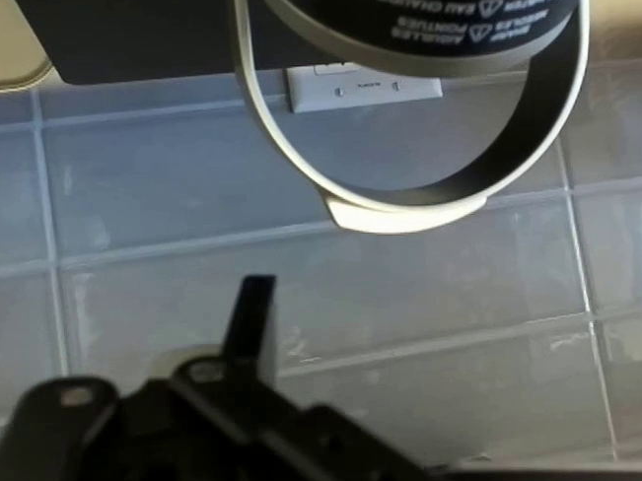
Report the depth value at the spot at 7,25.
413 mm from the camera.
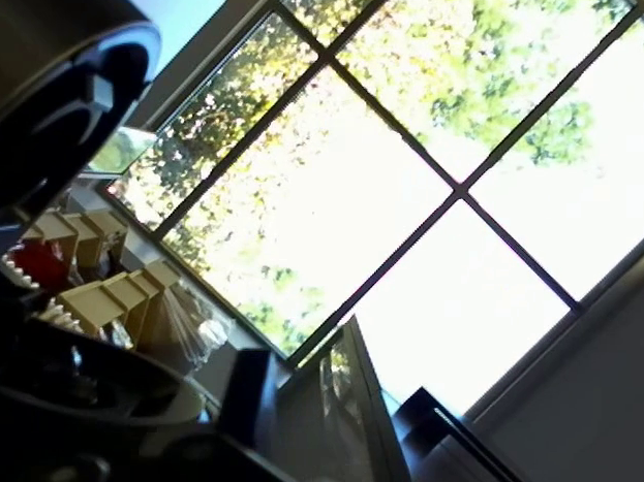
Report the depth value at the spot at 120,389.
275 mm from the camera.
